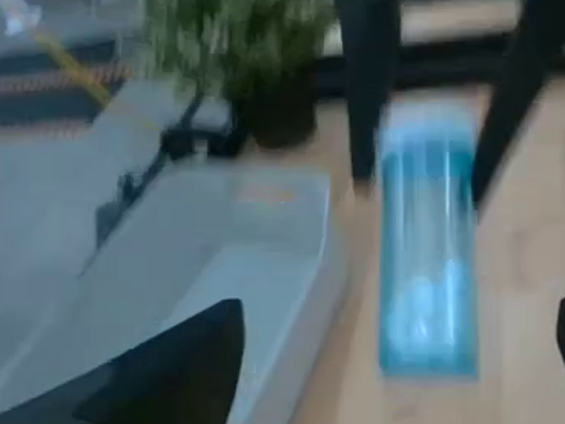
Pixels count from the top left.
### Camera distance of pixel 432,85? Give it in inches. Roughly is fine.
about 19 in

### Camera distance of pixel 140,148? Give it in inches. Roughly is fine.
about 91 in

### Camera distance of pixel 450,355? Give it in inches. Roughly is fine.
about 4 in

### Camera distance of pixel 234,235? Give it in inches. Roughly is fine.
about 16 in

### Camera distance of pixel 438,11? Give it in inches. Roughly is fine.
about 22 in

